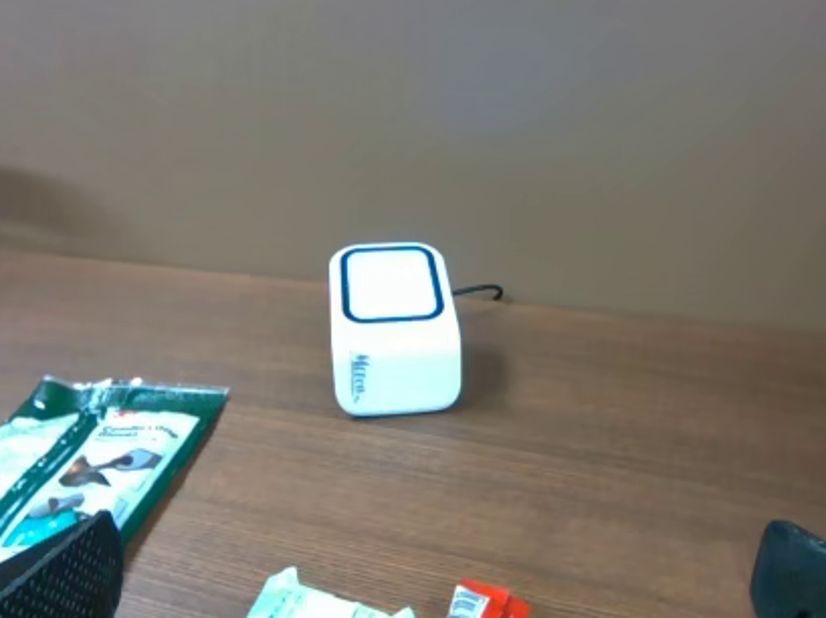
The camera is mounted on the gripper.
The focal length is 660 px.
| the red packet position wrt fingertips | Right: 2 centimeters, down: 16 centimeters and forward: 12 centimeters. |
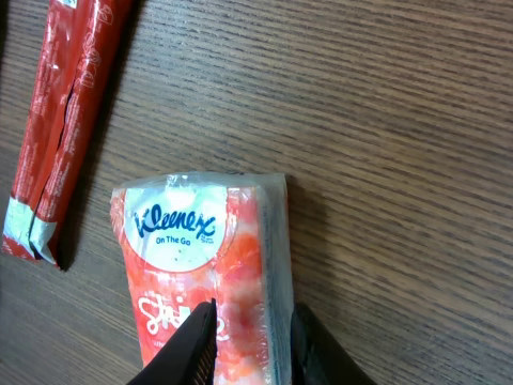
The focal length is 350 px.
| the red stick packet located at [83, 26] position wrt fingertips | Left: 6 centimeters, up: 7 centimeters and forward: 6 centimeters. |
